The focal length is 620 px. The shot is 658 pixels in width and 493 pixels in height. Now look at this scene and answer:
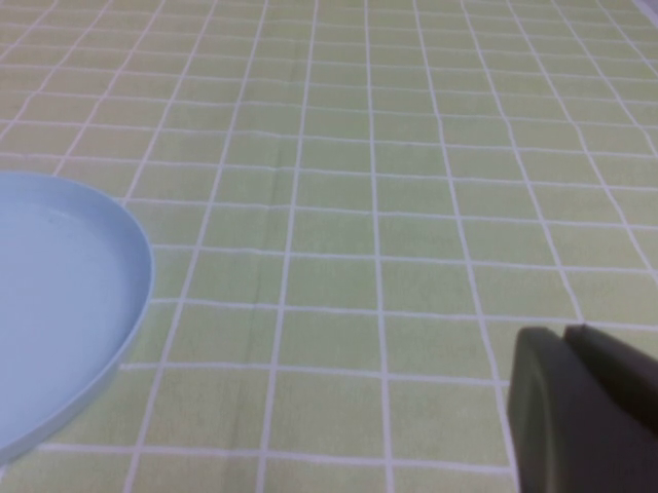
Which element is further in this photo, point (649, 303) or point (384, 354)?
point (649, 303)

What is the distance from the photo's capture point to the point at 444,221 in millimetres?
370

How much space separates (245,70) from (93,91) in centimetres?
11.9

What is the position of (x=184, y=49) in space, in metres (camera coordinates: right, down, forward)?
(-0.122, -0.179, 0.535)

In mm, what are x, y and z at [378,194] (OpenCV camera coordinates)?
(32, -41, 387)

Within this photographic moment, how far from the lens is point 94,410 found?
26.0 cm

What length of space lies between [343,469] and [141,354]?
106 millimetres

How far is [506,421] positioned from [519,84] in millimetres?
336

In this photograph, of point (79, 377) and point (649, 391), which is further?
point (79, 377)

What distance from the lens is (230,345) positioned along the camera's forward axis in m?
0.290

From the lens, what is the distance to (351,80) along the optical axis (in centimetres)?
50.8

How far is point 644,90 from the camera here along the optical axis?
518 millimetres

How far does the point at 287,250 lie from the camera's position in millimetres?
344

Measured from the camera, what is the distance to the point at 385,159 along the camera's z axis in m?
0.418

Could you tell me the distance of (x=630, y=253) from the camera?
0.356 meters

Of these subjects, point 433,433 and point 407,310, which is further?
point 407,310

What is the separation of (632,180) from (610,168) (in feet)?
0.055

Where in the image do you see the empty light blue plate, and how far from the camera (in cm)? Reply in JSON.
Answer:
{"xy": [50, 297], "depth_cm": 30.5}
